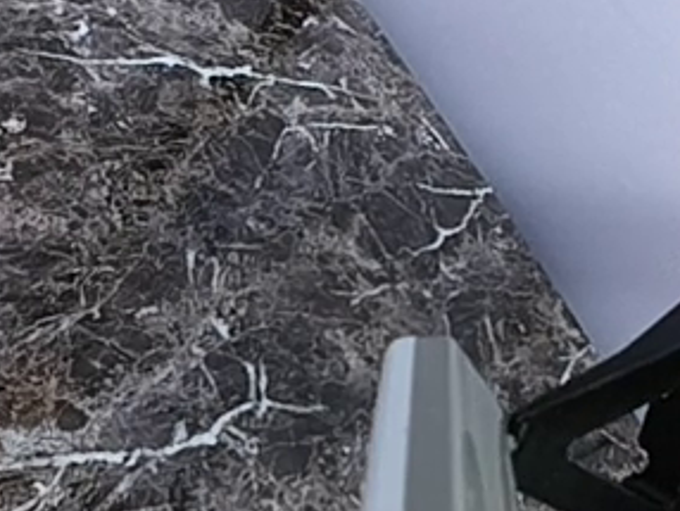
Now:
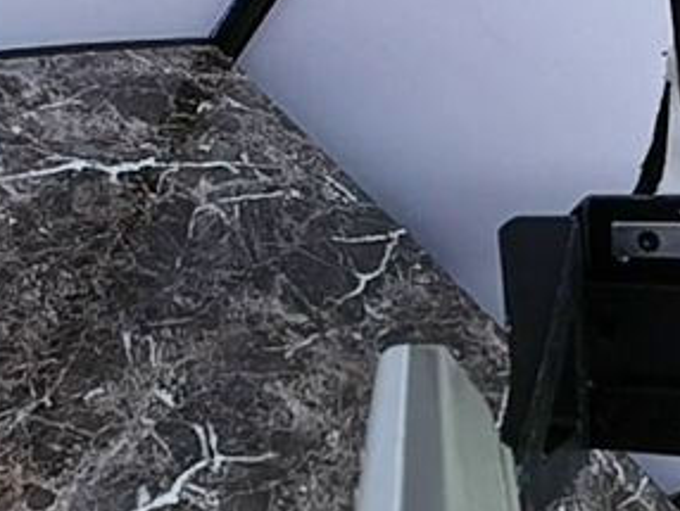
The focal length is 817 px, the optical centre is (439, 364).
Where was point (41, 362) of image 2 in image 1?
[96, 268]
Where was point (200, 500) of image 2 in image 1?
[239, 445]
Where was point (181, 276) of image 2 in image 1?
[259, 199]
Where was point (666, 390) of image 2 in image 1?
moved
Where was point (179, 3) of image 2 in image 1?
out of view
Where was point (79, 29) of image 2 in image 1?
out of view
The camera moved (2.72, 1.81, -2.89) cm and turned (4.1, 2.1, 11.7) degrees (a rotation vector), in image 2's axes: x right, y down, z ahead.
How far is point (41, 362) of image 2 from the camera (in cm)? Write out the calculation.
Same point in image 1: (96, 268)
Lens distortion: too large to triangulate
Estimated depth ≈ 41.9 cm
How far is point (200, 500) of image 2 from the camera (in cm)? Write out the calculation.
Same point in image 1: (239, 445)
Lens distortion: too large to triangulate
Estimated depth ≈ 43.4 cm
